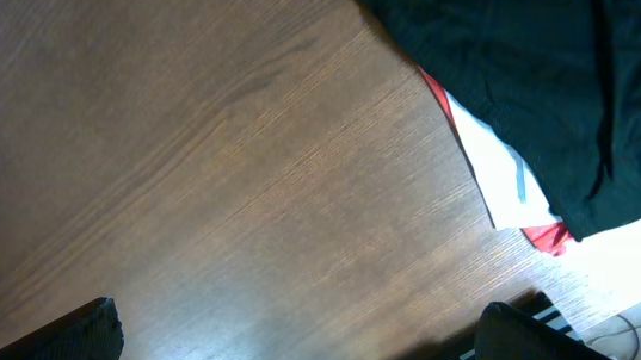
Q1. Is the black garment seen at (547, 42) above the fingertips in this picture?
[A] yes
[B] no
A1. [A]

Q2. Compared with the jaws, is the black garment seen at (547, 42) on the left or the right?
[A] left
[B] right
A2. [B]

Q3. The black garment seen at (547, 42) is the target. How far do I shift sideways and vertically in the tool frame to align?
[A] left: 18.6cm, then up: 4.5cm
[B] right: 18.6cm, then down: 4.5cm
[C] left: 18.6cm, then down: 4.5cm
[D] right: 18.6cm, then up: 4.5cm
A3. [D]

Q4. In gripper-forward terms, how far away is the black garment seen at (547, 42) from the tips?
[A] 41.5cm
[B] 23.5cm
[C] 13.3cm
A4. [B]

